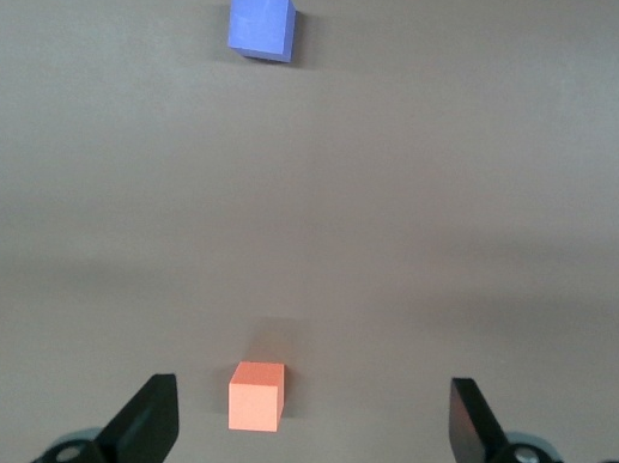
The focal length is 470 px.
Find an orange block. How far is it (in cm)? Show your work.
Location: (256, 387)
Opposite edges: (254, 429), (257, 362)
Apparent size = √((257 − 254)² + (429 − 362)²) = 67 px
Real size ≈ 8.2 cm
Depth = focal length × real size / apparent size = 470 × 8.2 / 67 = 57.5 cm
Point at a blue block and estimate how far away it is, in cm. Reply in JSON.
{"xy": [262, 16], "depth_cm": 48.7}
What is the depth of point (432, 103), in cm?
56.2
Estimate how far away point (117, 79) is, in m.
0.555
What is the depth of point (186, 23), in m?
0.543
